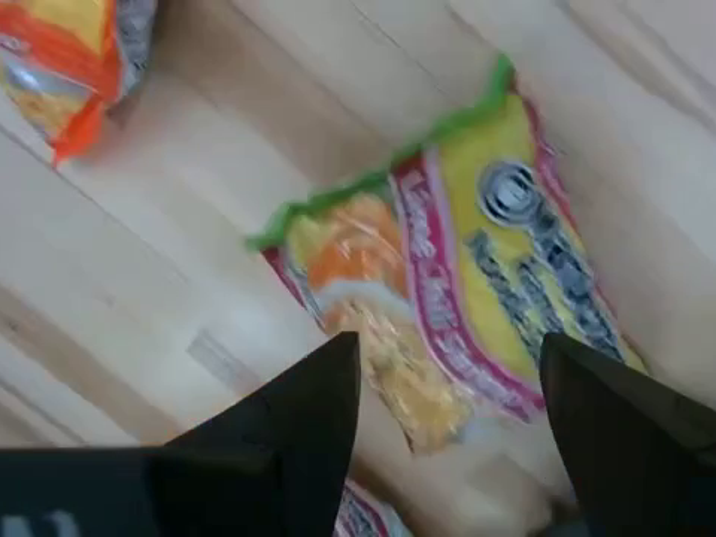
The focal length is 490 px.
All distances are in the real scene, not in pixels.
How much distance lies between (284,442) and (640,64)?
0.552 feet

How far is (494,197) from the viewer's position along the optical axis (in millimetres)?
154

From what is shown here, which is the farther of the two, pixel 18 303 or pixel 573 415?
pixel 18 303

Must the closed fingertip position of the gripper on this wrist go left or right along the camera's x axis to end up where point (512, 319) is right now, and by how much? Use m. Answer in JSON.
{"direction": "right", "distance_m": 0.033}

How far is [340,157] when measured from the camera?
0.666 ft

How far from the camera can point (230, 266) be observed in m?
0.24

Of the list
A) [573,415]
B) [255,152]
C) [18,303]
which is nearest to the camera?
[573,415]

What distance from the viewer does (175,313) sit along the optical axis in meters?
0.27

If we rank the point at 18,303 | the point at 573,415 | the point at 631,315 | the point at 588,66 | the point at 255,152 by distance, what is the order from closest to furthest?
the point at 573,415, the point at 588,66, the point at 631,315, the point at 255,152, the point at 18,303

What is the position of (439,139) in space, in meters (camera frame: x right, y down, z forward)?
(0.027, -0.043, 0.158)

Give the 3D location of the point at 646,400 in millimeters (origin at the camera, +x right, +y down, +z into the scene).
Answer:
(43, 20, 67)

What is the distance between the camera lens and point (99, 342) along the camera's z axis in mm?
295

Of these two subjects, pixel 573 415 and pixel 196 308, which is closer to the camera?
pixel 573 415

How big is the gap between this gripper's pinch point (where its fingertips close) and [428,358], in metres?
0.07

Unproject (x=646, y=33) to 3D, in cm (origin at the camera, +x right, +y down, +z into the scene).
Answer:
(9.6, -7.9, 15.1)

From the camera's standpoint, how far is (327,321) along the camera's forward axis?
192 millimetres

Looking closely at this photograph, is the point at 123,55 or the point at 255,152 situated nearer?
the point at 123,55

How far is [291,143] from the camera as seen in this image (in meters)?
0.21

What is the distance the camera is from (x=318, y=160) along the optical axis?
0.21 meters

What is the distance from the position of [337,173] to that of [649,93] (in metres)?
0.12

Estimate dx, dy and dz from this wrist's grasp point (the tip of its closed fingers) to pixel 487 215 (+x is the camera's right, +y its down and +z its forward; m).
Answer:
(0.021, -0.037, 0.049)

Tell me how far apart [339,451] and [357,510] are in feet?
0.60

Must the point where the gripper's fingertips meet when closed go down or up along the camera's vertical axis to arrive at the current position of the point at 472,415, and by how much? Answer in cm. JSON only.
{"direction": "down", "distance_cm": 4.0}

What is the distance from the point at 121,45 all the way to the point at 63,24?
18mm

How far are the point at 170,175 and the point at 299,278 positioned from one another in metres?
0.09

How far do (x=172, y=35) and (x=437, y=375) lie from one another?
0.17m

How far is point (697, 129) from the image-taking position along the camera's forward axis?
0.16 m
